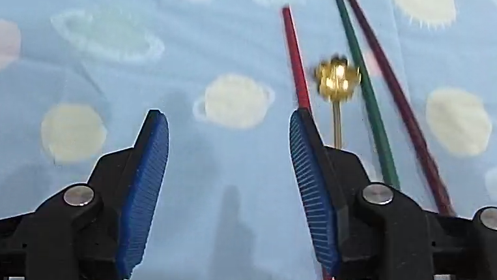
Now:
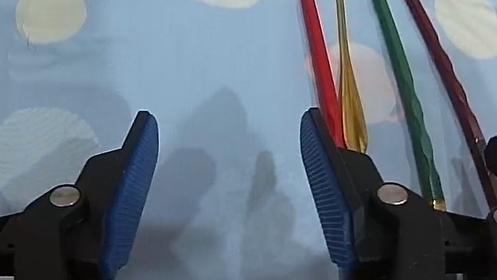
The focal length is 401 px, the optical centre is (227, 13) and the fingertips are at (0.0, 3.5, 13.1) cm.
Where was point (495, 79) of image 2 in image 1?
[479, 175]
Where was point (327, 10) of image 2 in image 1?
[325, 124]
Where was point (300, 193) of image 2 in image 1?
out of view
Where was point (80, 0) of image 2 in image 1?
[99, 120]
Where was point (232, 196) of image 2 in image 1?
out of view
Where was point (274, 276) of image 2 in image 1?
out of view
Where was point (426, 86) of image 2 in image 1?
[412, 190]
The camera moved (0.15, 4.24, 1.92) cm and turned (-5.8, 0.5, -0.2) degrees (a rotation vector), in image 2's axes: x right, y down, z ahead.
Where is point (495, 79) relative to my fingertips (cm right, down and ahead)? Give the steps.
Same point in image 1: (479, 175)
Lens distortion: too large to triangulate
Estimated depth ≈ 18.9 cm
Right of the camera ≈ 15.2 cm
Down from the camera ≈ 3.7 cm
From the fingertips = (right, down, depth) − fingertips = (15.2, 3.7, 18.9) − (0.0, 3.5, 13.1) = (15.2, 0.2, 5.8) cm
Would closing now pinch that exact spot? no
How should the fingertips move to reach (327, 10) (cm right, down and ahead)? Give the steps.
Same point in image 1: (325, 124)
Lens distortion: too large to triangulate
Estimated depth ≈ 20.1 cm
Right of the camera = (x − centre x) × depth ÷ focal length = (327 − 227) × 20.1 ÷ 401 = 5.0 cm
Down from the camera = (y − centre y) × depth ÷ focal length = (10 − 13) × 20.1 ÷ 401 = -0.2 cm
From the fingertips = (right, down, depth) − fingertips = (5.0, -0.2, 20.1) − (0.0, 3.5, 13.1) = (5.0, -3.7, 7.0) cm
Would closing now pinch that exact spot? no
